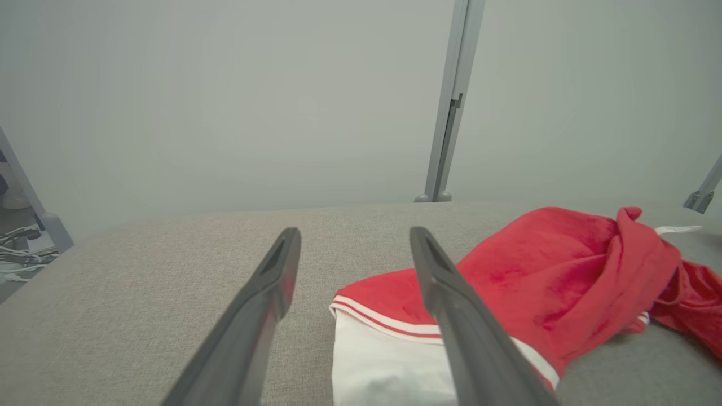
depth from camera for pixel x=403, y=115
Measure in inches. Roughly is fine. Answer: I'd say 26 in.
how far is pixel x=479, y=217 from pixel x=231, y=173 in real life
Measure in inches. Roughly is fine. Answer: Just about 22 in.
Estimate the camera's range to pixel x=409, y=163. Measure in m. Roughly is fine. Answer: I'd say 0.73 m.
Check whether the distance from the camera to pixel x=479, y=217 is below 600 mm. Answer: Yes
